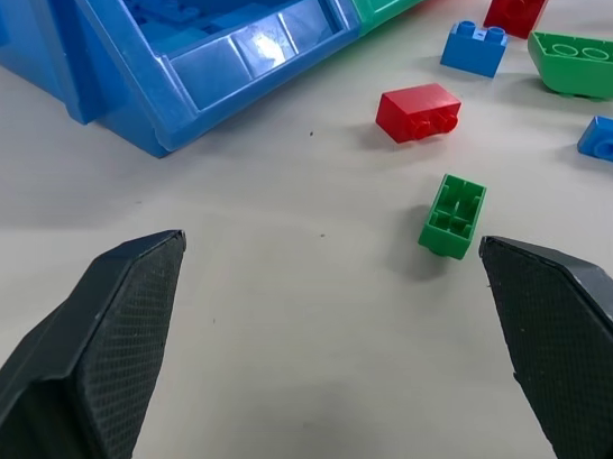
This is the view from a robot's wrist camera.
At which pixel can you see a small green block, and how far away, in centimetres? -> column 454, row 213, 15.9 cm
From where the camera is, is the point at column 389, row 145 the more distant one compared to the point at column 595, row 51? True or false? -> false
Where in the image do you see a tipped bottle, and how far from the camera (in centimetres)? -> not in this picture
